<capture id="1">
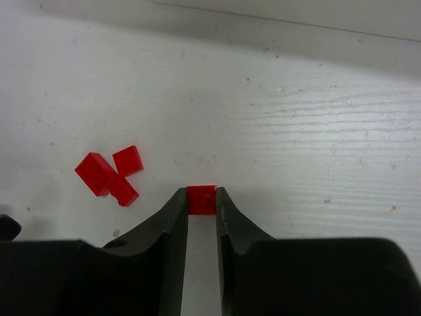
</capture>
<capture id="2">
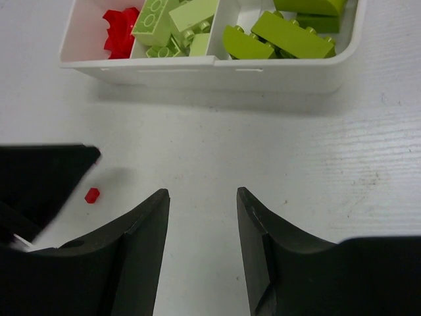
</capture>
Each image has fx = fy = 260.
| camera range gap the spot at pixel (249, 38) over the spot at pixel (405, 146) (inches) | 1 |
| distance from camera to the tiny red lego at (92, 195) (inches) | 12 |
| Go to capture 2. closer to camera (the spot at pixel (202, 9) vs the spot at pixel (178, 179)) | spot at pixel (202, 9) |
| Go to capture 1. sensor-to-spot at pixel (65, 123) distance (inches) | 7 |
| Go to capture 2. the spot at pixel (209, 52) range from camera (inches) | 8 |
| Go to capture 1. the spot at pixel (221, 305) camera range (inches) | 6 |
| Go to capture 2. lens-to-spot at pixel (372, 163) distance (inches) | 7 |
